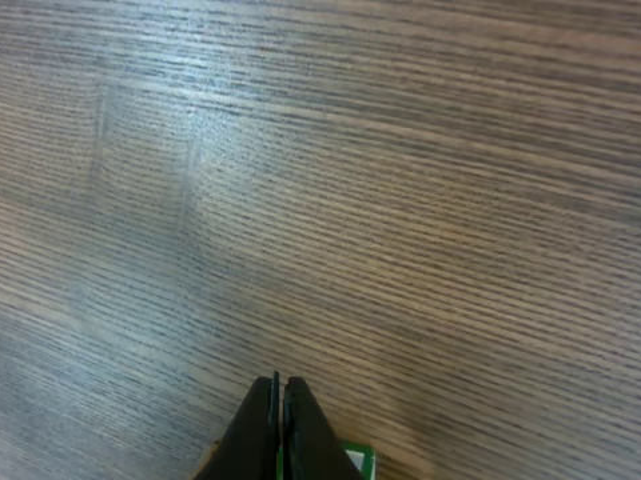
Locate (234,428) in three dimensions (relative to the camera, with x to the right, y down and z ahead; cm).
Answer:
(-1.4, 3.0, 6.8)

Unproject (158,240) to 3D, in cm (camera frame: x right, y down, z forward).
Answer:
(-5.6, 0.0, 14.4)

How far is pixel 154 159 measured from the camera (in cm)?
13.9

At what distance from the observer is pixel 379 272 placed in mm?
130

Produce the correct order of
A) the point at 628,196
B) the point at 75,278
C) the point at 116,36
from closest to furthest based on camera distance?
the point at 628,196 < the point at 116,36 < the point at 75,278

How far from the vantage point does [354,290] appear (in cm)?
13.3

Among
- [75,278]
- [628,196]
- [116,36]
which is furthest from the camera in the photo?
[75,278]

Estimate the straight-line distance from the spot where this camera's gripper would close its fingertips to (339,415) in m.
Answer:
0.055

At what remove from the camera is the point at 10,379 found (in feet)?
0.566

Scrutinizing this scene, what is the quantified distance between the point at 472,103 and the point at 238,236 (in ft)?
0.253

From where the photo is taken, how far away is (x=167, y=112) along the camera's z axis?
0.135 meters

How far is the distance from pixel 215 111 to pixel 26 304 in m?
0.113

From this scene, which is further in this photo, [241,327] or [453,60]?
[241,327]

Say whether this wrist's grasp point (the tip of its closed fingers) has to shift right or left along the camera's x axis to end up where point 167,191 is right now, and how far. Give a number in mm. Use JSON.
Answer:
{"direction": "left", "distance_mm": 42}

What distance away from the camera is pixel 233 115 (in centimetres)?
13.0

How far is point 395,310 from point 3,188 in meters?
0.151

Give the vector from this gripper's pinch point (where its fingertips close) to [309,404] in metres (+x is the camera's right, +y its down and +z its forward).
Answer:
(0.007, -0.005, -0.016)

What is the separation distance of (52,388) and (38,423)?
21 millimetres

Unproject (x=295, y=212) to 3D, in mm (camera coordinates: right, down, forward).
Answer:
(-8, -8, 132)

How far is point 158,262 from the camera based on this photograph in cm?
14.6

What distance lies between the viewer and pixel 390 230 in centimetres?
12.7

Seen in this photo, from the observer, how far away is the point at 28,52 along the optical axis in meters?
0.141

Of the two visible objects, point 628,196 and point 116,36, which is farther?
point 116,36

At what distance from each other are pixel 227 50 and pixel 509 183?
0.088 meters

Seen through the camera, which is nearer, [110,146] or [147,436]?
[110,146]

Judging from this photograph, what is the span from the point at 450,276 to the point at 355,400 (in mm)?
50

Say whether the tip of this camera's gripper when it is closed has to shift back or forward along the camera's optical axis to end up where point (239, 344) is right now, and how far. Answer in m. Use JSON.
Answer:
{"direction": "forward", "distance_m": 0.050}
